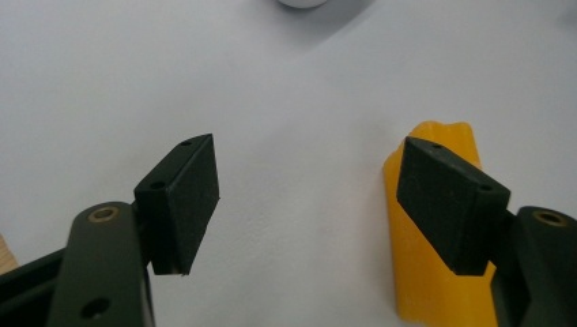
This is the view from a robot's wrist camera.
the depth at the spot at pixel (200, 180) in cm? A rough figure will do. -> 9 cm.
Estimate the camera's range to the orange block. I need it in cm. A rough figure will do. -> 14 cm.
If you measured straight from the spot at pixel (177, 141) to the spot at pixel (184, 70) with a ruler, what would you get in cm? A rough figure will do. -> 7 cm.
